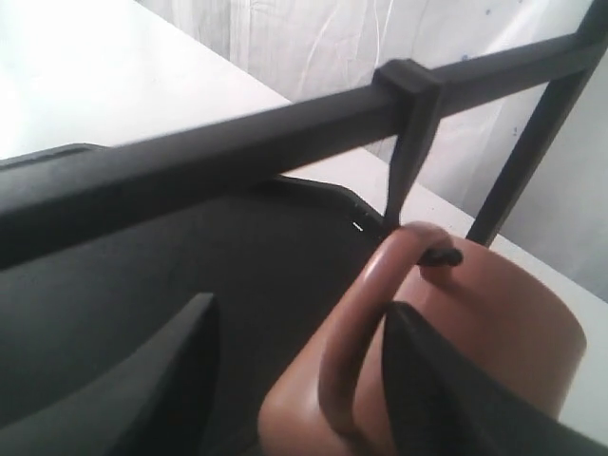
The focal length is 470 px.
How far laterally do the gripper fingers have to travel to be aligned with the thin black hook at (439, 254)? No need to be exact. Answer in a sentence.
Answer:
The arm's lateral step to align the jaws with the thin black hook at (439, 254) is 37 mm right.
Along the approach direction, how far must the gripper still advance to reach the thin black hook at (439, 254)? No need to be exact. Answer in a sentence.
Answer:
Measured along the approach axis, the fingertips are short of the thin black hook at (439, 254) by 9 mm.
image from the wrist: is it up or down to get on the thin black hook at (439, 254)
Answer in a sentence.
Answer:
To aim directly at the thin black hook at (439, 254), the end effector must shift, in its own camera frame, up.
